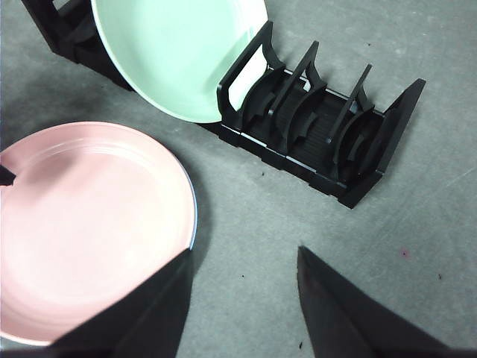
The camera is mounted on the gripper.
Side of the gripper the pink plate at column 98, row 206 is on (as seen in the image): left
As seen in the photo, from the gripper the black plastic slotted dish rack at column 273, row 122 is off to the right.
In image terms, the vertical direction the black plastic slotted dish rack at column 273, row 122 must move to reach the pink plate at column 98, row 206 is down.
